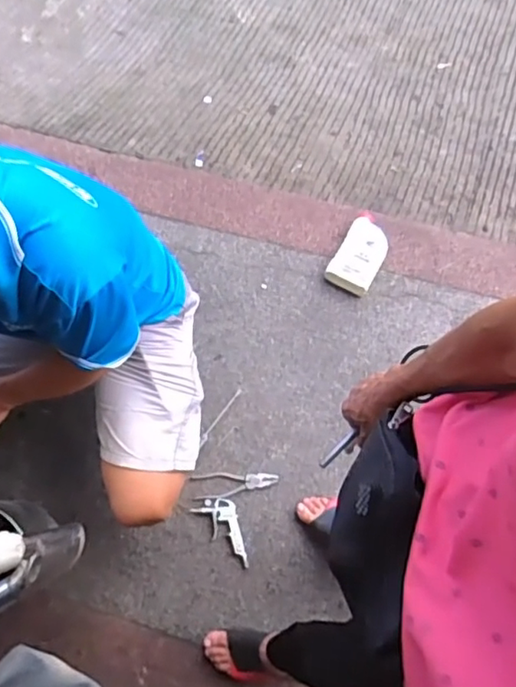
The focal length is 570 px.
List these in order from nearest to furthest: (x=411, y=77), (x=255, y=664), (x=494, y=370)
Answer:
(x=494, y=370)
(x=255, y=664)
(x=411, y=77)

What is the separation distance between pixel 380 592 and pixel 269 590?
2.721 feet

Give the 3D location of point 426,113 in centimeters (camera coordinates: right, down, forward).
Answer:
(61.6, -84.2, 202.7)

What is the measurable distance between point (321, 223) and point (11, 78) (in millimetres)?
1240

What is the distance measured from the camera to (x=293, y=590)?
124.7 centimetres

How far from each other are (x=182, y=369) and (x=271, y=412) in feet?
1.219

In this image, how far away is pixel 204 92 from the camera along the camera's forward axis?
6.404ft

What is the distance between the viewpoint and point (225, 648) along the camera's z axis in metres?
1.164

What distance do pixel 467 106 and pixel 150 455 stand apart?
177.7 cm

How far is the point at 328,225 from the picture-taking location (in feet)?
5.321

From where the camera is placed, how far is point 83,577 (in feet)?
4.087

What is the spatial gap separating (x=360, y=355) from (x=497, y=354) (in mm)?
984

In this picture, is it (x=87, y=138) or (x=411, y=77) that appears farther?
(x=411, y=77)

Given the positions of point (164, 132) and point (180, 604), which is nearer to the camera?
point (180, 604)

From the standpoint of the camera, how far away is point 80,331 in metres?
0.765

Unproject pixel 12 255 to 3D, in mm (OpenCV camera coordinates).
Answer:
(-293, -105, 658)

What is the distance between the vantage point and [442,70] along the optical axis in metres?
2.100

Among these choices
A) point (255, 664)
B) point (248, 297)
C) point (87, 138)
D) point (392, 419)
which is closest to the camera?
point (392, 419)

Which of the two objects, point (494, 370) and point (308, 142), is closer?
point (494, 370)

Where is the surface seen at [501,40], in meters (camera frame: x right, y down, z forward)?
(0.972, -1.210, 2.201)

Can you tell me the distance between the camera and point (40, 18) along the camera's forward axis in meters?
2.146

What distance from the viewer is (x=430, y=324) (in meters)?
1.494

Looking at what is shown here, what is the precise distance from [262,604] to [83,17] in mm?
2216
